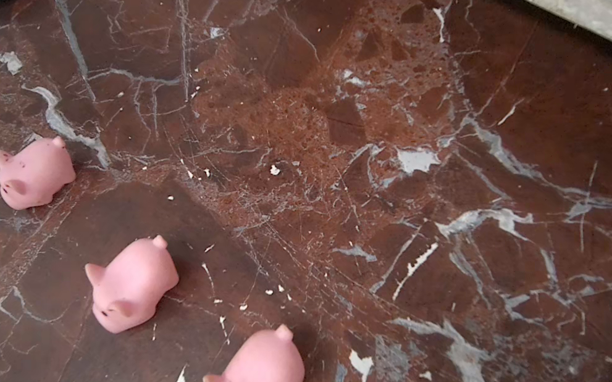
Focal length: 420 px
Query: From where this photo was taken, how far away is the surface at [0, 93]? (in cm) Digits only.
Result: 33.0
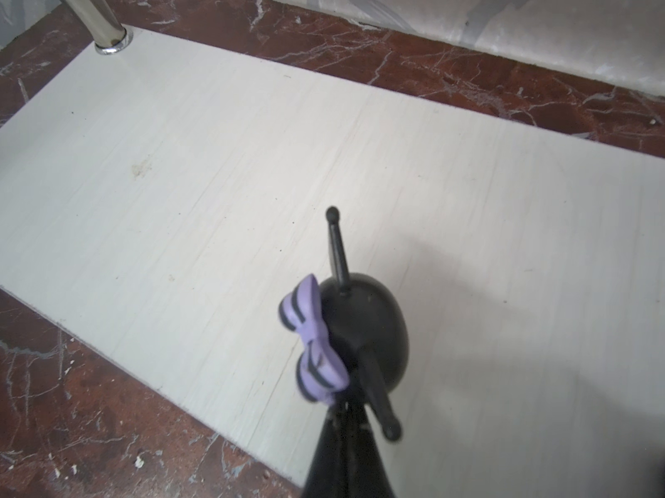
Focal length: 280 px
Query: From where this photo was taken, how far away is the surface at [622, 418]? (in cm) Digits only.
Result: 10.2
